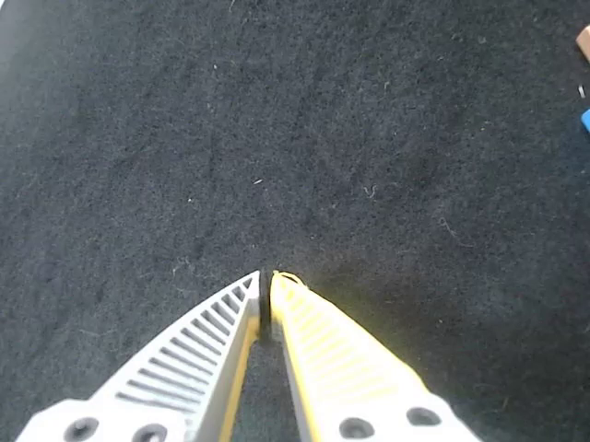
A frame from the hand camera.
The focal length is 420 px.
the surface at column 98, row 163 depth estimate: 16.6 centimeters
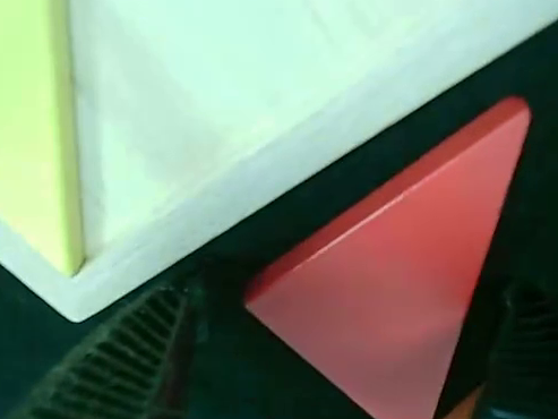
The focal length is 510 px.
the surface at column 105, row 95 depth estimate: 9.4 centimeters
